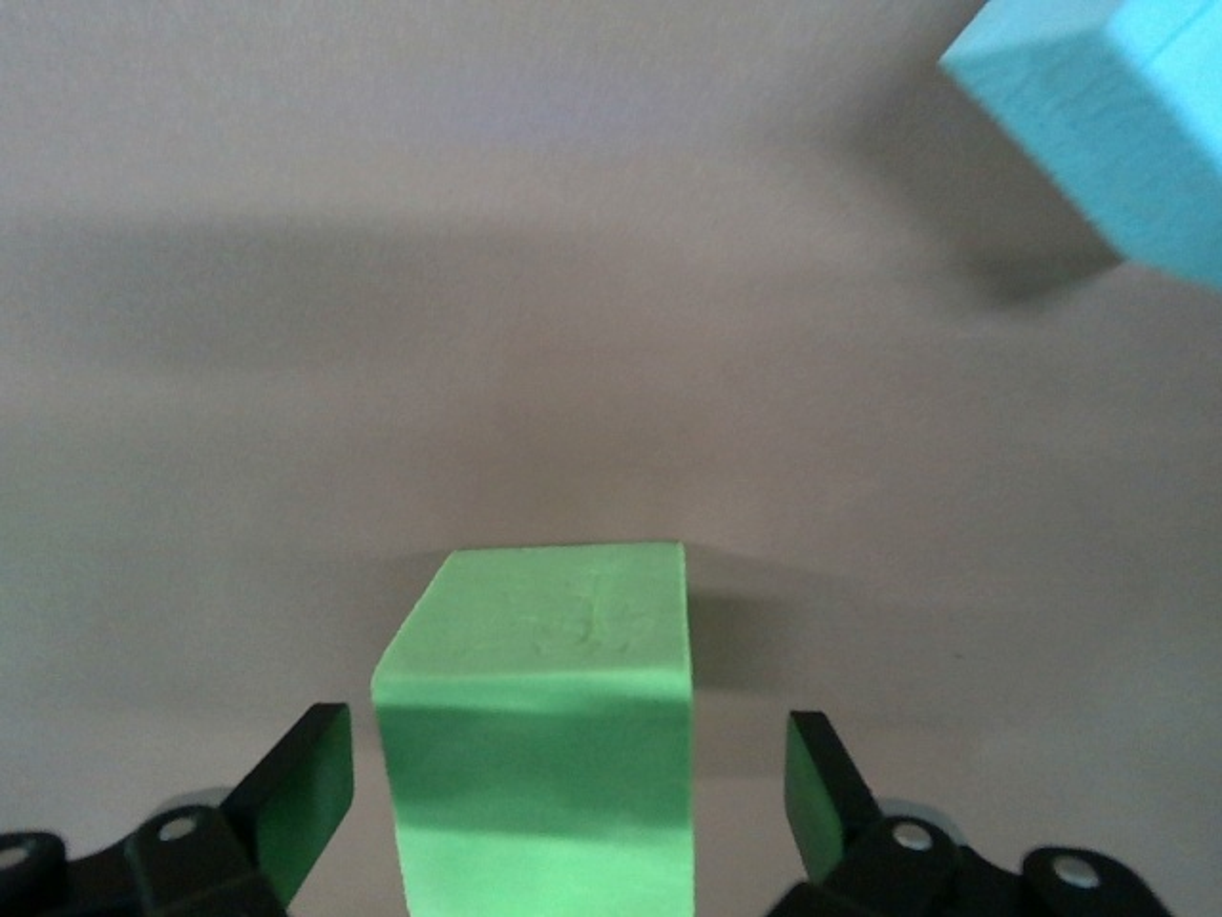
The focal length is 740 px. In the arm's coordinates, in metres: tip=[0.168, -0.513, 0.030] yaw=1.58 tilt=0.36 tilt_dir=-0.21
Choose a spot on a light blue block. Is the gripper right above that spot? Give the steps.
Light blue block: at (1104, 86)
Going straight down, the gripper lands at: (570, 746)
Gap right in the picture ≈ 0.078 m
Gap up in the picture ≈ 0.129 m
Picture right, in the arm's axes = (cos(yaw), sin(yaw)) = (cos(1.58), sin(1.58)) = (-0.009, 1.000)
Picture up, in the arm's axes = (-sin(yaw), cos(yaw)) = (-1.000, -0.009)
Move = gap right · picture right + gap up · picture up = 0.078 · (-0.009, 1.000) + 0.129 · (-1.000, -0.009) = (-0.130, 0.077) m
Goal = tip + move = (0.168, -0.513) + (-0.130, 0.077) = (0.038, -0.436) m
Length of the move = √((-0.130)² + 0.077²) = 0.151 m
Lined up (within 0.02 m)? 0.151 ≥ 0.02, so no
